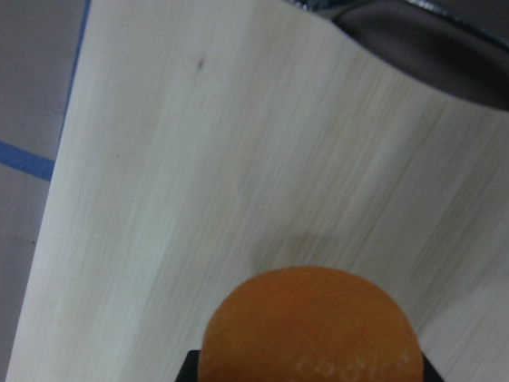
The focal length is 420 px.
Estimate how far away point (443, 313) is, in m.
0.179
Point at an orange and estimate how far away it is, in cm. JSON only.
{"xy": [312, 348], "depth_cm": 11.3}
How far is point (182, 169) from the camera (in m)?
0.168
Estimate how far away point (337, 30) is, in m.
0.149
